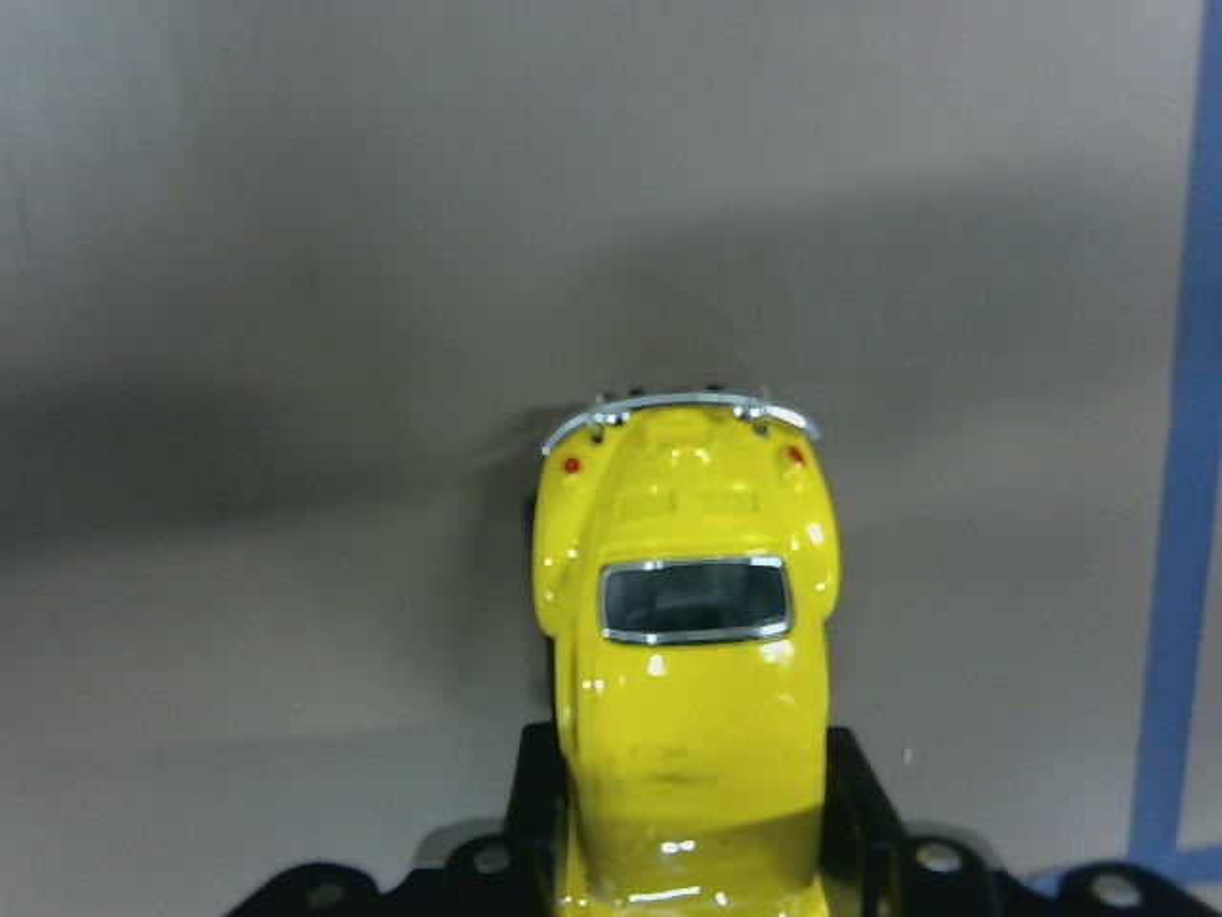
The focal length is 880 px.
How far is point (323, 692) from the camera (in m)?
0.17
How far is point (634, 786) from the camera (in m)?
0.12
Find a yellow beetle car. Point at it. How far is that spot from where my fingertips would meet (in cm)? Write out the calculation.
Where the fingertips would meet: pixel (684, 778), depth ≈ 16.0 cm
Yellow beetle car: pixel (684, 558), depth ≈ 12.6 cm
Ahead = object depth − fingertip depth = 12.6 − 16.0 = -3.4 cm
Right of the fingertips ≈ -0.3 cm
Down from the fingertips ≈ -4.4 cm
Total distance = √(ahead² + right² + down²) = √((-3.4)² + (-0.3)² + (-4.4)²) = 5.6 cm
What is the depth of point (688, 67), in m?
0.13
